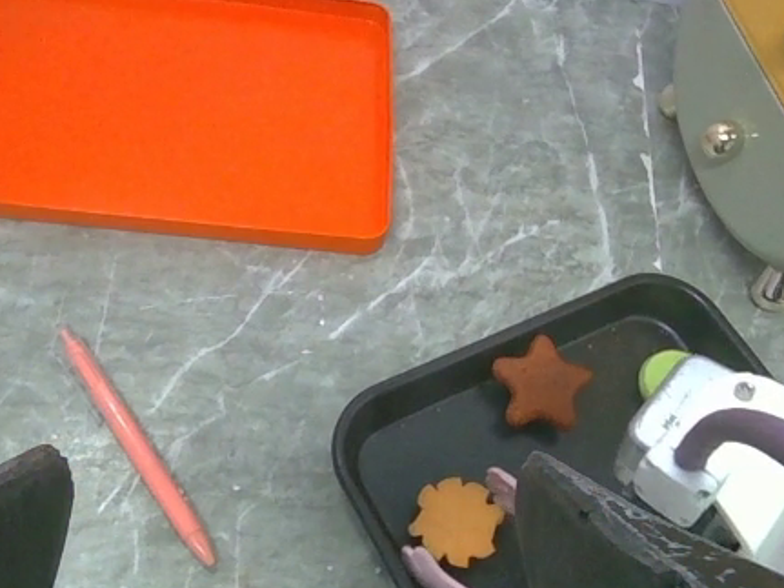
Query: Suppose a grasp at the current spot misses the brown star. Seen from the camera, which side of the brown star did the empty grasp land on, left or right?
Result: left
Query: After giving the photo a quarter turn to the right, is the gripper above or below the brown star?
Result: above
